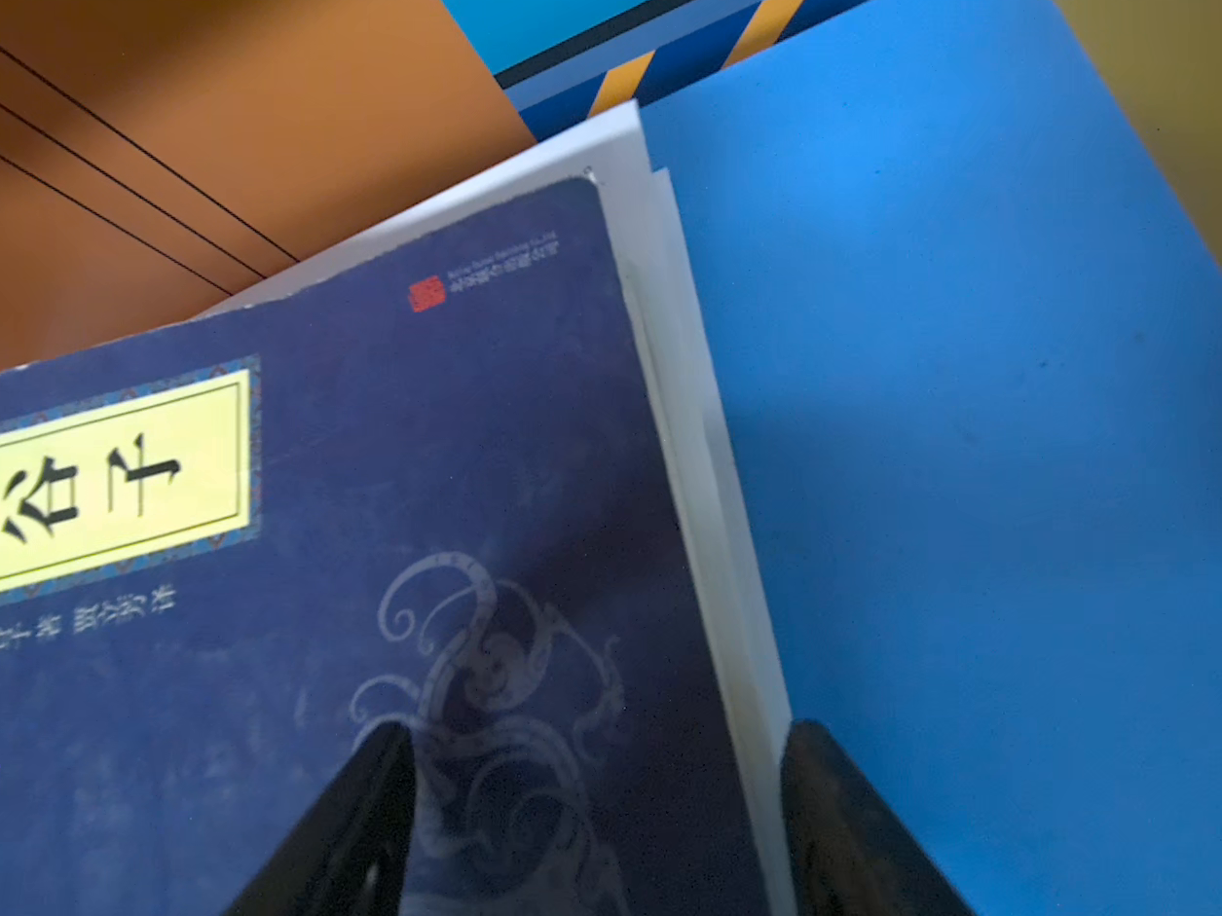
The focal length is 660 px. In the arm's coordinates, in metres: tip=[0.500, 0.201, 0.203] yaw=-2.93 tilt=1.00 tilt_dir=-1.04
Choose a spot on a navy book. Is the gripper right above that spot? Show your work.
Navy book: pixel (138, 723)
Going straight down, the gripper lands at: (587, 756)
Error right in the picture ~ -0.073 m
Error up in the picture ~ 0.004 m
Picture right, in the arm's axes = (cos(yaw), sin(yaw)) = (cos(-2.93), sin(-2.93)) = (-0.978, -0.210)
Picture up, in the arm's axes = (-sin(yaw), cos(yaw)) = (0.210, -0.978)
Move = error right * picture right + error up * picture up = -0.073 * (-0.978, -0.210) + 0.004 * (0.210, -0.978) = (0.072, 0.011) m
Goal = tip + move = (0.500, 0.201) + (0.072, 0.011) = (0.572, 0.212) m
Length of the move = sqrt(0.072**2 + 0.011**2) = 0.073 m
Lined up (within 0.02 m)? 0.073 >= 0.02, so no
